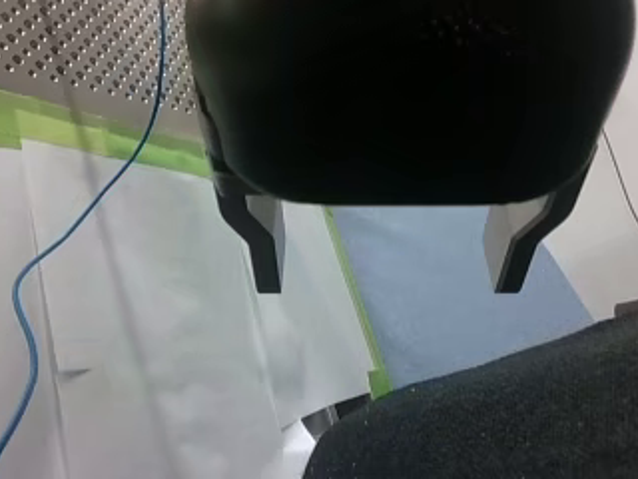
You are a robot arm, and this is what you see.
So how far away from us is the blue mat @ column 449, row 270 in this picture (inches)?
approx. 40.6 inches
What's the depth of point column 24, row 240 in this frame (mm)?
approx. 459 millimeters
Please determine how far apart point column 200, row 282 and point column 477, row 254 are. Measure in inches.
approx. 24.3 inches
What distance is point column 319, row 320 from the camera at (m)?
approx. 0.737 meters
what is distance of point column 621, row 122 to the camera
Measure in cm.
approx. 123.0 centimeters
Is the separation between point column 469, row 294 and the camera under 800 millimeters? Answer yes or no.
no
